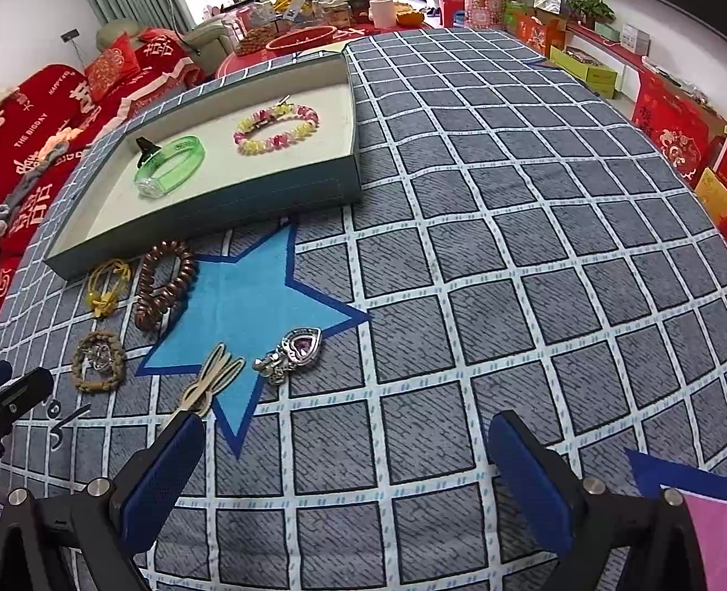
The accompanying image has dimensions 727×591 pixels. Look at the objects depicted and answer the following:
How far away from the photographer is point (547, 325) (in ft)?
0.464

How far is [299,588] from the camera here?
0.096m

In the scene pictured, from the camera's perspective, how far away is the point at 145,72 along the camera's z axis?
132.3 cm

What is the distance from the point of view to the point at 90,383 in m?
0.160

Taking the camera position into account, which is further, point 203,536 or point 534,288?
point 534,288

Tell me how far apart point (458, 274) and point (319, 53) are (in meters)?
0.442

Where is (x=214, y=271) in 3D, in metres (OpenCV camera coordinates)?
(-0.091, -0.016, 0.193)

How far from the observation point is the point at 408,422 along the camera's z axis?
13.0 centimetres

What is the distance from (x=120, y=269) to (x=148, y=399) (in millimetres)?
105

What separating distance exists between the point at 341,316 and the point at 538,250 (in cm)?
11.1

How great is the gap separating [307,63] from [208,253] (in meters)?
0.237

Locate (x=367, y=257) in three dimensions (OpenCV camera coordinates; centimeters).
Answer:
(0.2, -2.0, 17.8)

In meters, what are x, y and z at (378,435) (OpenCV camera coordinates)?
(0.006, 0.056, 0.129)

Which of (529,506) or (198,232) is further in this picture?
(198,232)

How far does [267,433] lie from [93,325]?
0.172 meters

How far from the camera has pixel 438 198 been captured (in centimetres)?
19.2

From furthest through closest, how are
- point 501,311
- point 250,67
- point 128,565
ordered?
point 250,67 > point 501,311 > point 128,565

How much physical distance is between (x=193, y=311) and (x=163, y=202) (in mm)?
131

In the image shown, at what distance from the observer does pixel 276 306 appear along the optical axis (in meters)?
0.171

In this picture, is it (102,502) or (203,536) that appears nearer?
(102,502)

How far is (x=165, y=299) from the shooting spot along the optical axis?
171 mm

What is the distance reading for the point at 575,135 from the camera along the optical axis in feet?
0.707

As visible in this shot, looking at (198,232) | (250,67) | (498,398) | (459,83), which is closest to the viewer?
(498,398)
